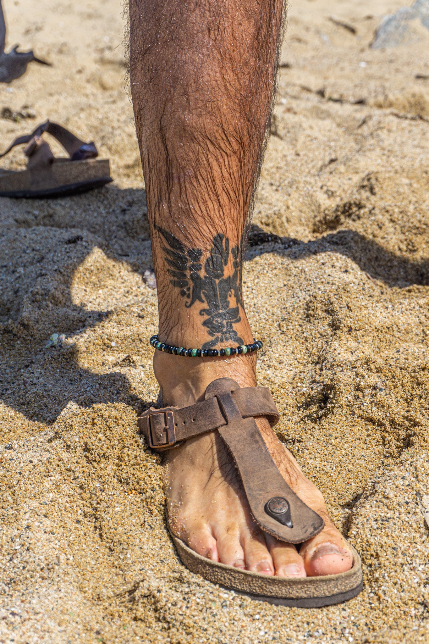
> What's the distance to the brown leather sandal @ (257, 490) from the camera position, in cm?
40.6
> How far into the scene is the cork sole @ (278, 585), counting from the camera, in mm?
377
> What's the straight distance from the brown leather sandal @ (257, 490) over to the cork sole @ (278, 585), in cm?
5.5
